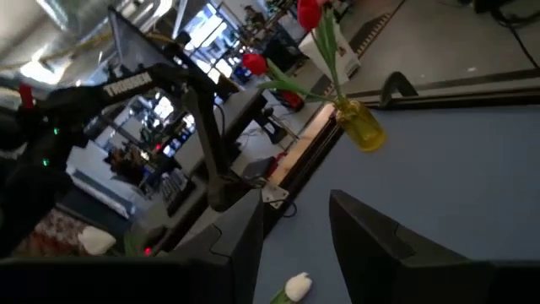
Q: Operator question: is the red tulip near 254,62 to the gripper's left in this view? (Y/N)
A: Y
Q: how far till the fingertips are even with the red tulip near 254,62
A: The red tulip near 254,62 is 42.1 cm ahead.
